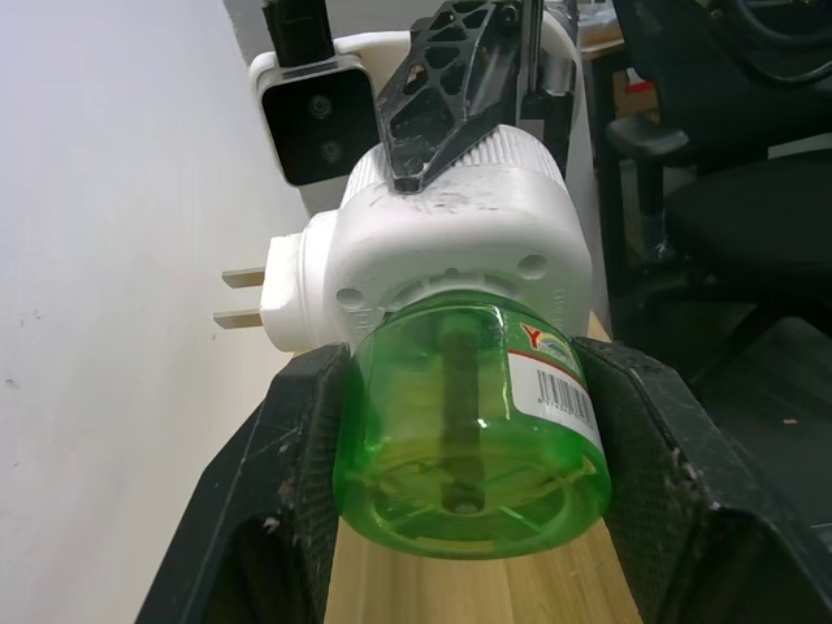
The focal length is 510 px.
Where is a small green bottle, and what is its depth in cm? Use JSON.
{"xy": [472, 455], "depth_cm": 6.8}
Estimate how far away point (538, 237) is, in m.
0.089
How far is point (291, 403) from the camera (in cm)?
7.1
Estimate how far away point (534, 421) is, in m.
0.068
